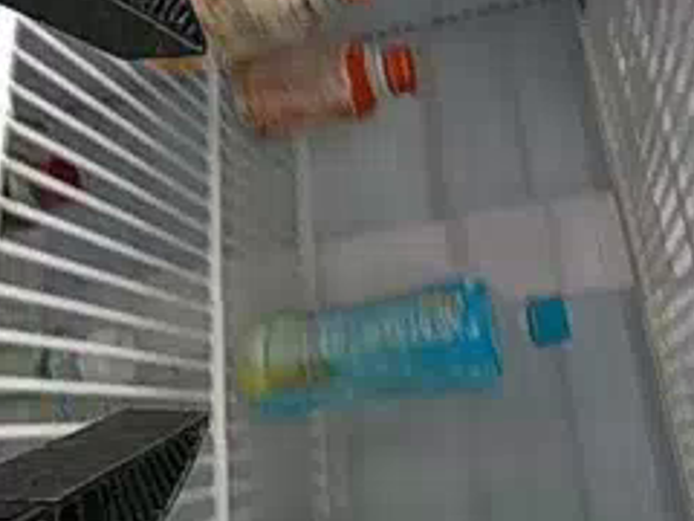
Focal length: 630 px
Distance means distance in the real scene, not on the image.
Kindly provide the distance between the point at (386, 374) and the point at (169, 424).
About 22.8 centimeters
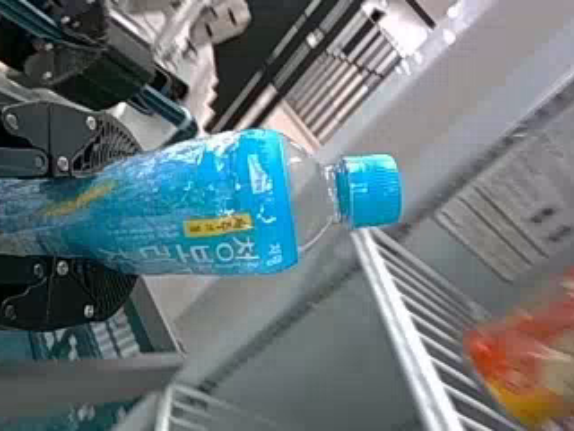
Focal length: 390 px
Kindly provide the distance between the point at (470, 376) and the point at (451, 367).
About 1.5 centimeters
